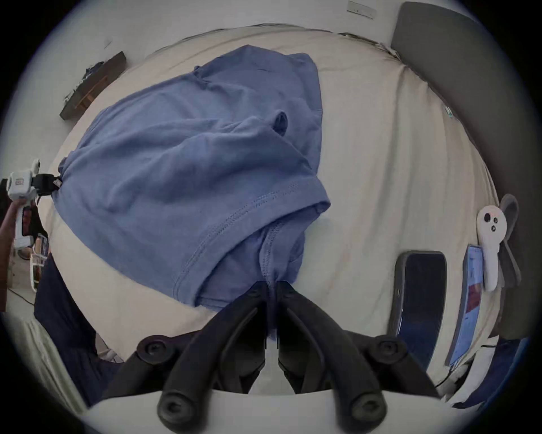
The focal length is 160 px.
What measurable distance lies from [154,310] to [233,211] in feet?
0.411

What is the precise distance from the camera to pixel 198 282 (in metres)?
0.106

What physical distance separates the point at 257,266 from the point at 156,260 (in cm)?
9.0

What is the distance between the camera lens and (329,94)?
172 mm

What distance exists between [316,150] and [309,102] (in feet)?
0.245

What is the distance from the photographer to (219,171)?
117mm

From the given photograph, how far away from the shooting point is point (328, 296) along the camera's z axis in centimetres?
10.7

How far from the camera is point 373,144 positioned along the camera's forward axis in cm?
14.3

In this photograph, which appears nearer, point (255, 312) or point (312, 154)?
point (255, 312)

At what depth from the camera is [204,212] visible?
118mm

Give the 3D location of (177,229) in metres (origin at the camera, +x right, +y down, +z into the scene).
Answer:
(-0.076, 0.010, 0.116)

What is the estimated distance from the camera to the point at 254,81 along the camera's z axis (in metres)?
0.164

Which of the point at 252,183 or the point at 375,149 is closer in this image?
the point at 252,183

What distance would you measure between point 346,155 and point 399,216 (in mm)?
78

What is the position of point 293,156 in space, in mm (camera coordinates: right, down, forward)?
(17, -47, 117)

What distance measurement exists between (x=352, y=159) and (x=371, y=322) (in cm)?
15.1

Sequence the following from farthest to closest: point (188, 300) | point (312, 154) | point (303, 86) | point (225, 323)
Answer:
point (303, 86)
point (312, 154)
point (188, 300)
point (225, 323)

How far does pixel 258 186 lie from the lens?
4.62 inches

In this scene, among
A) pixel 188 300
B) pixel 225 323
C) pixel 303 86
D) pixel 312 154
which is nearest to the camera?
pixel 225 323

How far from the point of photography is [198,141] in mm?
119

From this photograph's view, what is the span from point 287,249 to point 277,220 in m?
0.021

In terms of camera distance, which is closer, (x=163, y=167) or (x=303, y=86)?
(x=163, y=167)

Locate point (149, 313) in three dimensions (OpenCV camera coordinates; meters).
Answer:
(-0.118, 0.093, 0.108)
